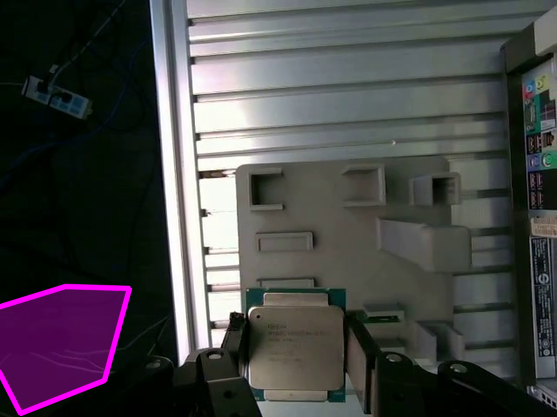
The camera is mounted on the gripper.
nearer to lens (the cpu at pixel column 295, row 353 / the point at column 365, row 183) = cpu at pixel column 295, row 353
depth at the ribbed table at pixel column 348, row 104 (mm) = 353
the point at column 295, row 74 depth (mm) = 354
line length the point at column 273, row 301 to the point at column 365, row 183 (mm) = 226
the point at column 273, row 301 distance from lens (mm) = 153
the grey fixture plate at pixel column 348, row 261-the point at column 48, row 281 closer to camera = grey fixture plate at pixel column 348, row 261
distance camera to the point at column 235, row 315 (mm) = 153
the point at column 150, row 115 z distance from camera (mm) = 1194
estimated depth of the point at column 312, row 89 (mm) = 354
